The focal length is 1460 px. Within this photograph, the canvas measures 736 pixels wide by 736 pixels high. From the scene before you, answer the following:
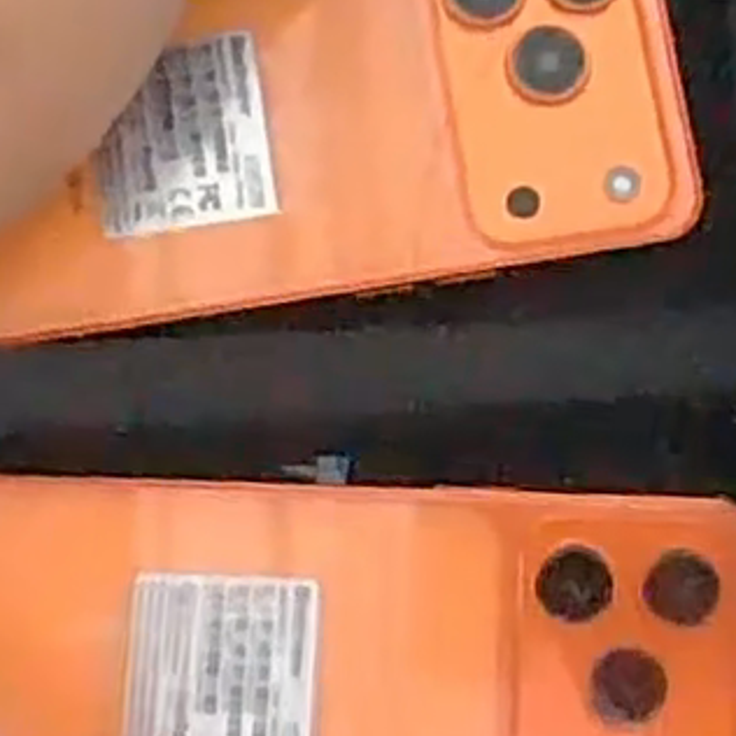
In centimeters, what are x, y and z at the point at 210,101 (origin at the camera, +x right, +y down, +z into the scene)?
(-3.2, -5.5, 30.2)

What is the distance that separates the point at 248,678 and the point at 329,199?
0.096 meters

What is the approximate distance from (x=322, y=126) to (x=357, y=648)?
4.16 inches

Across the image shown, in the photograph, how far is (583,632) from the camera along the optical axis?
0.278 m

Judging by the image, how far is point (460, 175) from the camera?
0.297 meters

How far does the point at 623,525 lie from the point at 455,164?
81 millimetres

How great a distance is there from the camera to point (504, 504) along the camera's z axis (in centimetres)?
28.3

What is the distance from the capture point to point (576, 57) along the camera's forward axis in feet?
0.966

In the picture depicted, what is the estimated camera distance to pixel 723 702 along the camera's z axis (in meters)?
0.275

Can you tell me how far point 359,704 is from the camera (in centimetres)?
27.9

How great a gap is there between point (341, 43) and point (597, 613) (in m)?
0.128

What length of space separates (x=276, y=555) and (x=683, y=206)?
0.106 metres

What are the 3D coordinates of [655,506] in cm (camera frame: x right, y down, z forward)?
(5.6, 2.7, 28.1)

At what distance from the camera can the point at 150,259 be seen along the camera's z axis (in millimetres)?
296

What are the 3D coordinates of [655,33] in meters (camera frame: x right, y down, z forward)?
(0.059, -0.069, 0.295)

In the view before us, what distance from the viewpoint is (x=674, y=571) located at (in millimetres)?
278

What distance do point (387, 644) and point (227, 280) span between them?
0.078 metres

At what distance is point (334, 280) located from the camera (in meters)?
0.294
